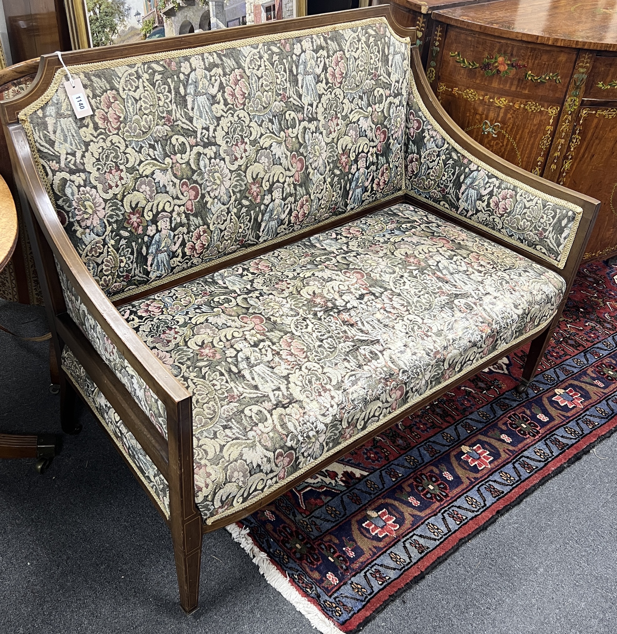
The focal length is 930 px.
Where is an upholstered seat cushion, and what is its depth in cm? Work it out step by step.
Pixel: (333, 340)
Edges: (194, 400), (529, 261)
Span in the image = √((529 − 194)² + (400 − 261)²) = 363 px
Physical span ≈ 92.8 cm
Depth = focal length × physical span ÷ span in the image = 930 × 92.8 ÷ 363 = 237.8 cm
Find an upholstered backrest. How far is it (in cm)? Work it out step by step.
Pixel: (222, 147)
Edges: (51, 194), (406, 93)
Span in the image = √((406 − 51)² + (194 − 93)²) = 369 px
Physical span ≈ 95.9 cm
Depth = focal length × physical span ÷ span in the image = 930 × 95.9 ÷ 369 = 241.7 cm
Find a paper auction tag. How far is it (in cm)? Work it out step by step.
Pixel: (78, 98)
Edges: (73, 79), (85, 116)
Span in the image = √((85 − 73)² + (116 − 79)²) = 39 px
Physical span ≈ 9.1 cm
Depth = focal length × physical span ÷ span in the image = 930 × 9.1 ÷ 39 = 217.0 cm
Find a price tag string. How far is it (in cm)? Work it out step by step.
Pixel: (65, 68)
Edges: (56, 51), (74, 87)
Span in the image = √((74 − 56)² + (87 − 51)²) = 40 px
Physical span ≈ 9.2 cm
Depth = focal length × physical span ÷ span in the image = 930 × 9.2 ÷ 40 = 213.9 cm
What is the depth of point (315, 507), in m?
2.480
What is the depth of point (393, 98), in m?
2.770
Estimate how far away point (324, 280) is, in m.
2.537
